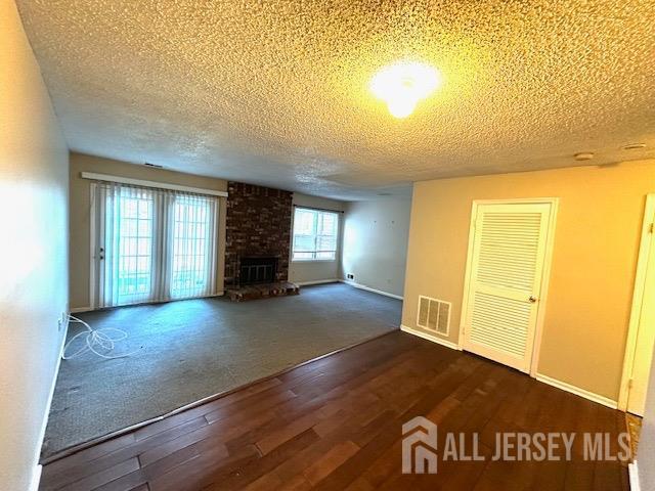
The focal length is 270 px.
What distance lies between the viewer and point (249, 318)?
167 inches

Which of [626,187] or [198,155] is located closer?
[626,187]

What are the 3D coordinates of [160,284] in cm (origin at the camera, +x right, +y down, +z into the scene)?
(-288, 68, 464)

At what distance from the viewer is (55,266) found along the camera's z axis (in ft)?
7.73

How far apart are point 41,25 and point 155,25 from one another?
0.54m

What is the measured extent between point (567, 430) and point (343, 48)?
323 cm

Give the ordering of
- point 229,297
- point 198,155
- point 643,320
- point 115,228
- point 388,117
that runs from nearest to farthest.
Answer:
point 388,117 → point 643,320 → point 198,155 → point 115,228 → point 229,297

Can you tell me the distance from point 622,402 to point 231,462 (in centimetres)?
345

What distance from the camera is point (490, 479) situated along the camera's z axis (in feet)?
5.60

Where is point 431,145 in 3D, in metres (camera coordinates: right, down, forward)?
(0.95, -0.92, 2.48)

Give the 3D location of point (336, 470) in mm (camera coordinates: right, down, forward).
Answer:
(55, 1409, 1689)

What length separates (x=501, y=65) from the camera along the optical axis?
1.30 meters

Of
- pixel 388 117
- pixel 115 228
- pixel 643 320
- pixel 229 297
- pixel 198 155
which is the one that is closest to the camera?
pixel 388 117

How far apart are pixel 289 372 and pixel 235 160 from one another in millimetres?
2642

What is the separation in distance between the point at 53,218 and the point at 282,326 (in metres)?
2.79

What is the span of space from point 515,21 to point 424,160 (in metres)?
1.94

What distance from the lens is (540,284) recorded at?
2.97m

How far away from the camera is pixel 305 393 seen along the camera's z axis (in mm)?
2449

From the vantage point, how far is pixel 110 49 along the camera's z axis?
136cm

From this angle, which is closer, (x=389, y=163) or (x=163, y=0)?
(x=163, y=0)

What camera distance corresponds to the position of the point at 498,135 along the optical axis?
84.0 inches

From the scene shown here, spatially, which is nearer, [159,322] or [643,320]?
[643,320]

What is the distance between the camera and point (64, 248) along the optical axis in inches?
120
